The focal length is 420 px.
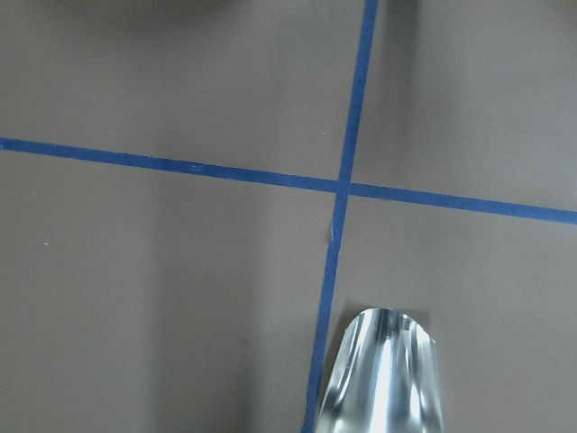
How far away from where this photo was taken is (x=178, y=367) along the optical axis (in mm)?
358

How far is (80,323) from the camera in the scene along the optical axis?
35.8 cm

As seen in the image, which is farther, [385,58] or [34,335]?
[34,335]

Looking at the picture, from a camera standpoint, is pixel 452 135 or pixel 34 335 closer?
pixel 452 135

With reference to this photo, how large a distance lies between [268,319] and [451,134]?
0.213 meters

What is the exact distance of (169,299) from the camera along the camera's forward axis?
1.161 ft

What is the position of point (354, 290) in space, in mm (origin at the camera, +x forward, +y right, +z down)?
(346, 54, 62)

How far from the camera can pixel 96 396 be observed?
0.363 metres

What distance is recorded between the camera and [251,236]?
1.138 ft

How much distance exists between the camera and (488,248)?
33.9 centimetres

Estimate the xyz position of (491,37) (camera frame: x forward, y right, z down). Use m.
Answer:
(0.326, 0.159, -0.139)

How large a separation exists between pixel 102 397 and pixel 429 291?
29.5 centimetres

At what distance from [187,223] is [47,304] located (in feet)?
0.468

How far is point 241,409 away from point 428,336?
17.0 centimetres

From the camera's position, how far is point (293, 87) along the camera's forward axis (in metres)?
0.336

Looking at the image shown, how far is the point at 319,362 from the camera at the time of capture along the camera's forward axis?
352 millimetres

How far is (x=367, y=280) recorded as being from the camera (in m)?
0.345

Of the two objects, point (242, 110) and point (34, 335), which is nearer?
point (242, 110)

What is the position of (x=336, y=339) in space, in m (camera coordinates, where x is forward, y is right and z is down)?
(0.350, 0.040, 0.105)

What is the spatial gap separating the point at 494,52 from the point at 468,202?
0.391ft

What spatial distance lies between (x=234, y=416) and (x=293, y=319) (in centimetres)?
9.9
